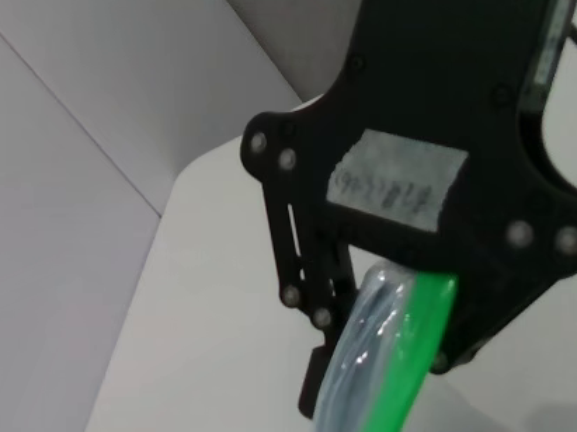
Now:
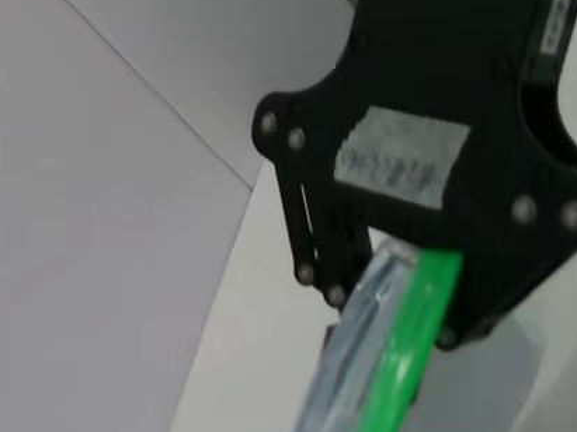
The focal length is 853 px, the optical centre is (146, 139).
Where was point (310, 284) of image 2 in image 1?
[295, 306]
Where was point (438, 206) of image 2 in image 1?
[434, 229]
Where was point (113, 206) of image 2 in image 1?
[24, 227]
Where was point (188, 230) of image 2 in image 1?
[98, 254]
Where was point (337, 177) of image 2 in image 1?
[330, 198]
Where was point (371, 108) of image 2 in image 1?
[367, 131]
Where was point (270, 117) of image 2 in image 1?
[260, 136]
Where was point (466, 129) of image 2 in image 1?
[463, 155]
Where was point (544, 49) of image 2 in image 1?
[537, 80]
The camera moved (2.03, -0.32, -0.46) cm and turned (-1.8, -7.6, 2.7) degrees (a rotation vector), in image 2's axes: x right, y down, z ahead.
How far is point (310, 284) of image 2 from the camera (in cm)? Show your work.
Same point in image 1: (295, 306)
Lens distortion: small
Corrected for the turn = (295, 306) rotated by (1.8, 7.6, -2.7) degrees = (421, 273)
Parallax in x = 421 - 310 = 111 px
Pixels from centre = 421 - 146 = 275 px
Depth = (focal length * move right - pixels from centre * move ahead) / parallax = (853 * 2.03 - 275 * (-0.46)) / 111 = (1731.59 - (-126.5)) / 111 = 1858.09 / 111 = 16.7 cm
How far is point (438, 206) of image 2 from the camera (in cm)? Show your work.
Same point in image 1: (434, 229)
Lens distortion: small
Corrected for the turn = (434, 229) rotated by (1.8, 7.6, -2.7) degrees = (569, 189)
Parallax in x = 569 - 438 = 131 px
Pixels from centre = 569 - 146 = 423 px
Depth = (focal length * move right - pixels from centre * move ahead) / parallax = (853 * 2.03 - 423 * (-0.46)) / 131 = (1731.59 - (-194.58)) / 131 = 1926.17 / 131 = 14.7 cm
